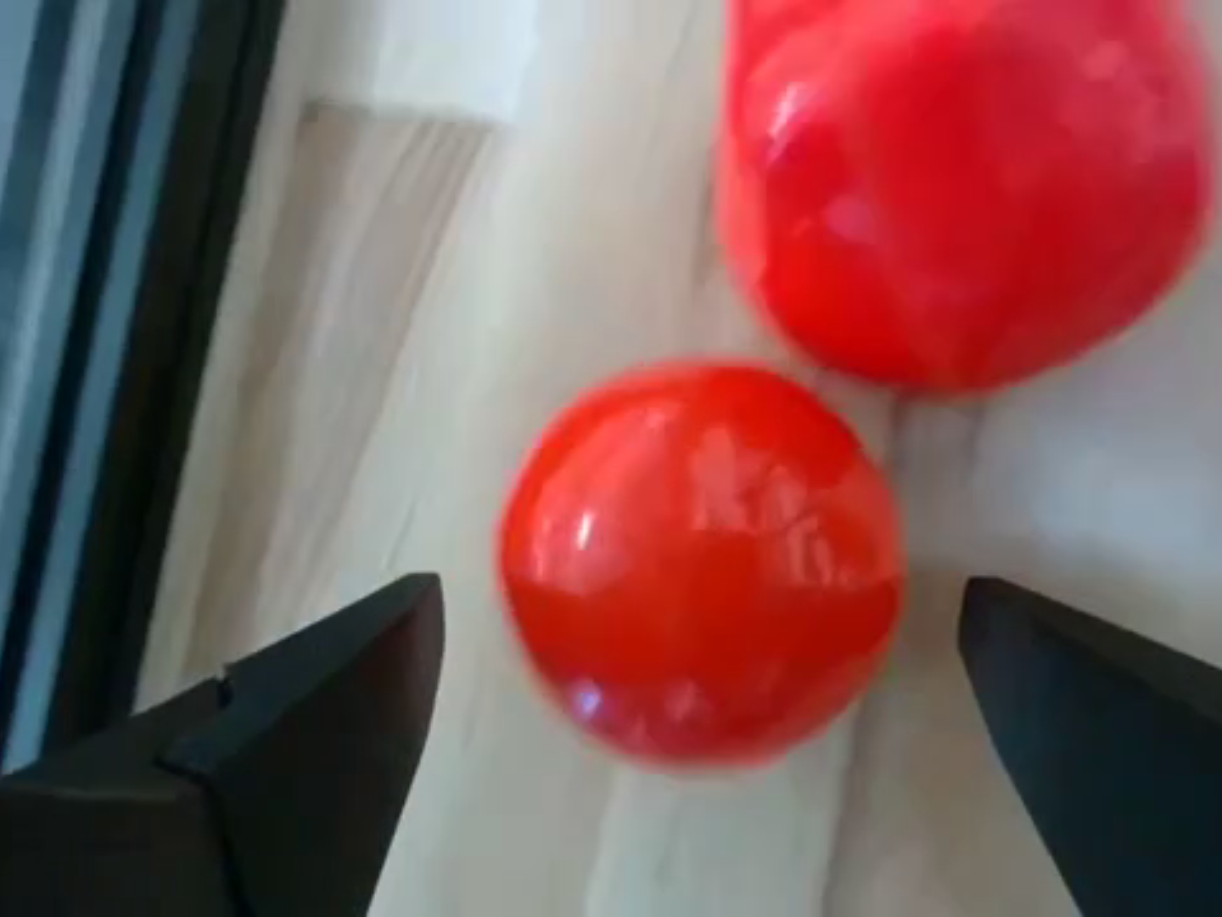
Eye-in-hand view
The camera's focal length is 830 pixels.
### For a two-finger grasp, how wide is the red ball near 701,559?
That'd be about 0.053 meters.

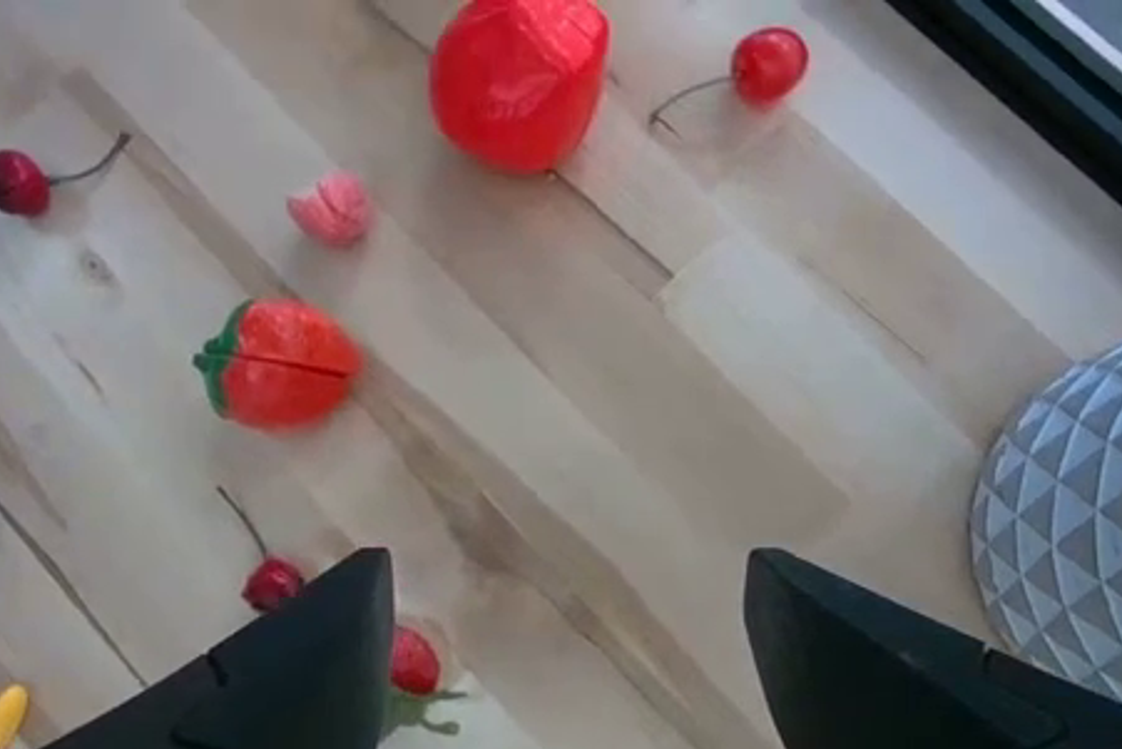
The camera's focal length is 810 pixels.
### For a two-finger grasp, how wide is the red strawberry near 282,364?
That'd be about 0.045 meters.

